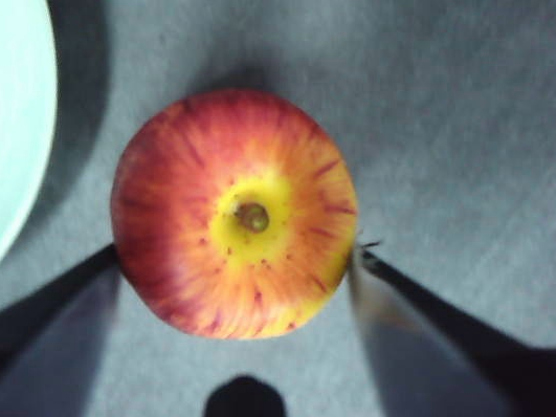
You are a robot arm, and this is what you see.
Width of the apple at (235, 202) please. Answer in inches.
2.5 inches.
